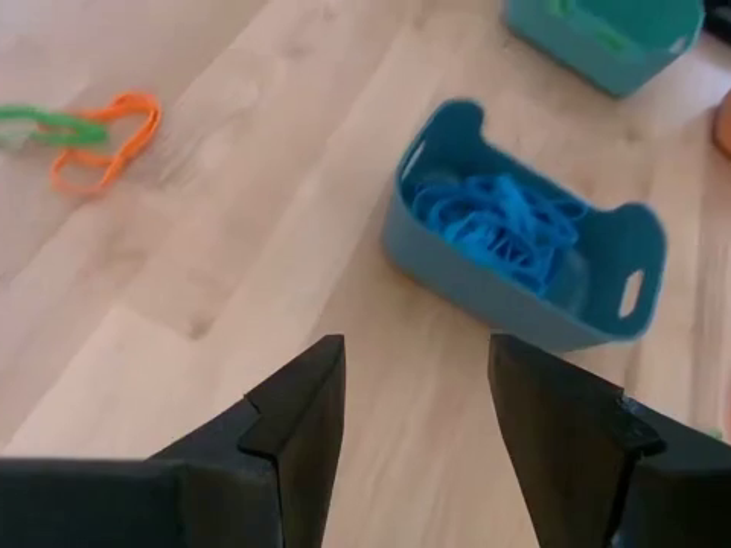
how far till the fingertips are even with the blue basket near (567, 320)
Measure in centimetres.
approximately 12.5 centimetres
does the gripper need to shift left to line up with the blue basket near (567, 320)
no
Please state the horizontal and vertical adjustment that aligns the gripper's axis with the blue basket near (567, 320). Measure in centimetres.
right 8.5 centimetres and down 4.7 centimetres
